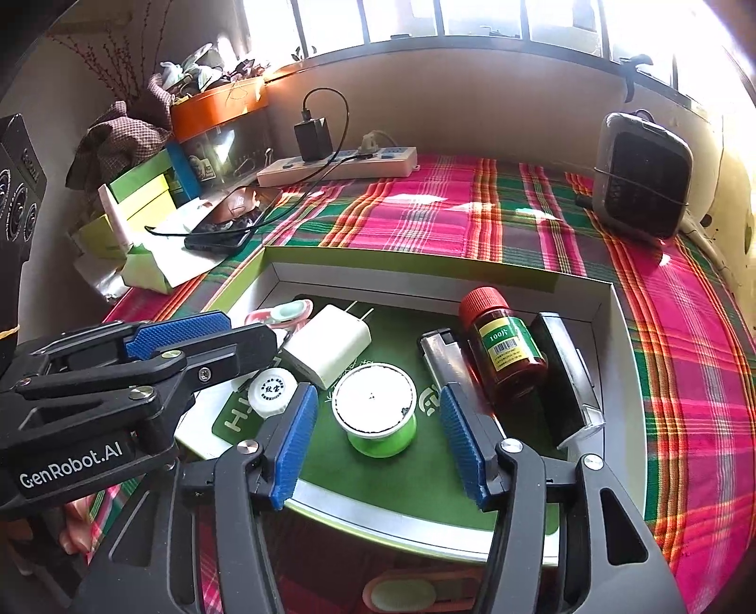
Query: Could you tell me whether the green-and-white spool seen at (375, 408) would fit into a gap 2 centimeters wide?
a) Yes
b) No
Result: b
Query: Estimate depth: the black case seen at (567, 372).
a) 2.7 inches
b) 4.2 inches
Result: b
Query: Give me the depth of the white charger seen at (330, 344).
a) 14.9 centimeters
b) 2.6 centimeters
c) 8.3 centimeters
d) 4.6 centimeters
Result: a
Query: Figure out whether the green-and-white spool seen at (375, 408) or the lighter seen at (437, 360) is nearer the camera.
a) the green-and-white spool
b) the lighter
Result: a
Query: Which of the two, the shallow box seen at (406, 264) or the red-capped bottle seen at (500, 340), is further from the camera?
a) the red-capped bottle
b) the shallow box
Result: b
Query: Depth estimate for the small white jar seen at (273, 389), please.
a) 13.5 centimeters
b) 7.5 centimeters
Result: a
